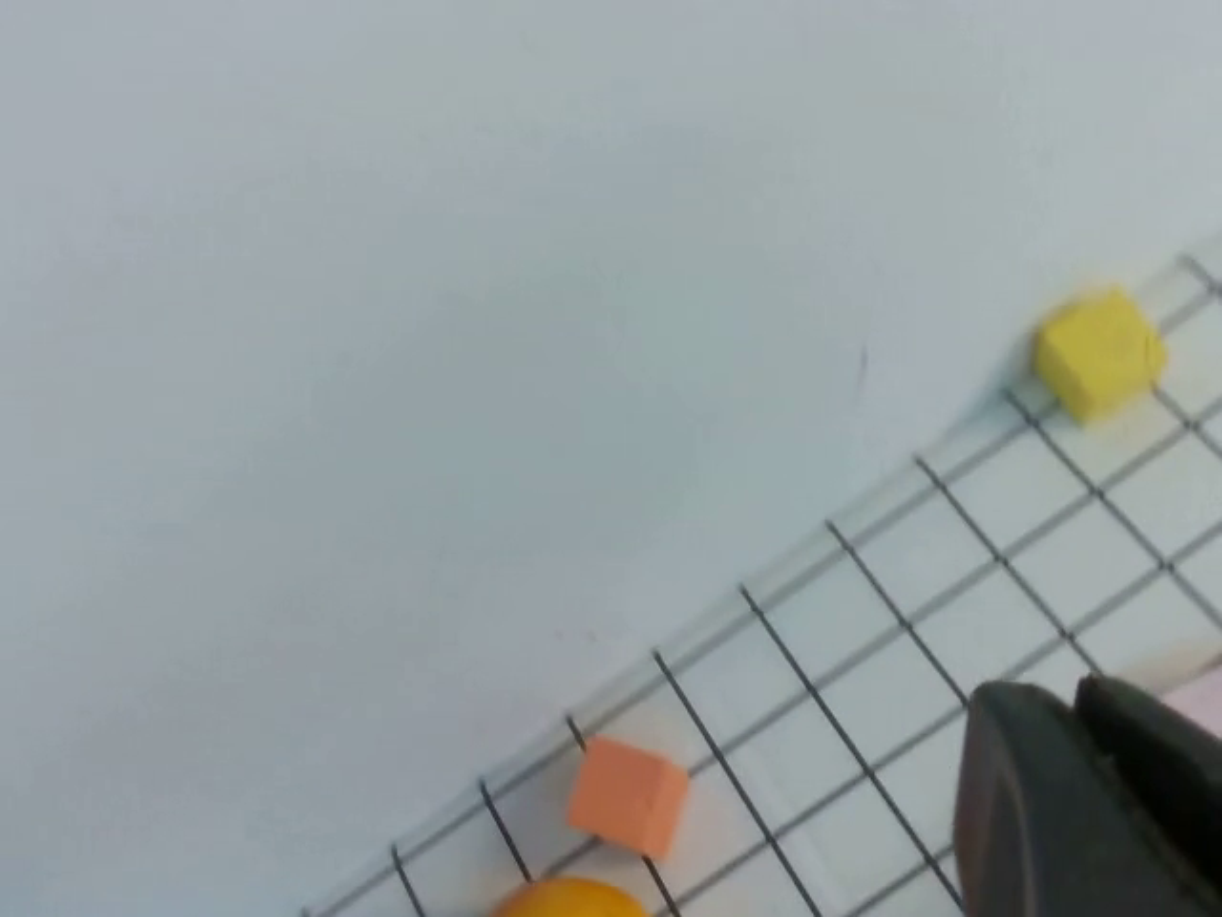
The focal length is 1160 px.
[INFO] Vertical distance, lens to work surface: 0.51 m
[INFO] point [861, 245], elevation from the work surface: 0.18 m
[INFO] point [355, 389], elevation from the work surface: 0.27 m
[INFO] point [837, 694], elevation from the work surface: 0.00 m
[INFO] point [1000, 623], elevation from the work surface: 0.00 m
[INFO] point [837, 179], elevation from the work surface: 0.22 m
